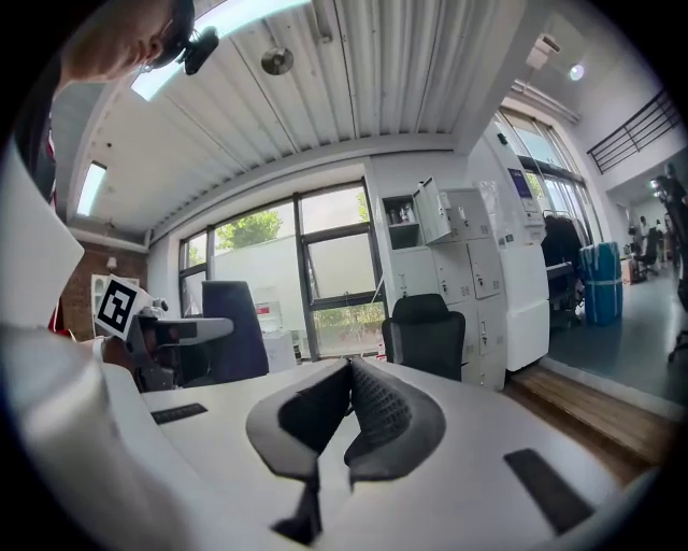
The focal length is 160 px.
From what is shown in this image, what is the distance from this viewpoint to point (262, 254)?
2161mm

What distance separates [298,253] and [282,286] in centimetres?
49.2

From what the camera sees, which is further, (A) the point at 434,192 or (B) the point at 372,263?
(B) the point at 372,263

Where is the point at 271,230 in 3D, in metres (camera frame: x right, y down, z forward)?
(-1.076, -0.689, 2.174)

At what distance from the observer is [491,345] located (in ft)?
3.31

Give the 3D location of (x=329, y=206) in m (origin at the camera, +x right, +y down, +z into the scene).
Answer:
(-0.231, -0.992, 2.111)

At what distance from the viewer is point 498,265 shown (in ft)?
3.44

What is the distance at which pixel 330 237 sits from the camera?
2.03m

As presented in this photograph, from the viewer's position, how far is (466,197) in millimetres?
1120

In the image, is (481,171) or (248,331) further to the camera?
(481,171)

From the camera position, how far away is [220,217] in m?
2.25

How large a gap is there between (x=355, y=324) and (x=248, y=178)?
2.40m

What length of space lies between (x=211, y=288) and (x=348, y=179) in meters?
2.28

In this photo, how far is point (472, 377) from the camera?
1.01 meters

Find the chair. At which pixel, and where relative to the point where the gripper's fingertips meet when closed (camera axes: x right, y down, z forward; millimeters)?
(429, 331), offset (542, 290, 855)

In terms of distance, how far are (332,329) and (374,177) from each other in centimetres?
191.2

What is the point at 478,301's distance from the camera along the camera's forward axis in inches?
41.49

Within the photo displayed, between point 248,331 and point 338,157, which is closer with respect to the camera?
point 248,331
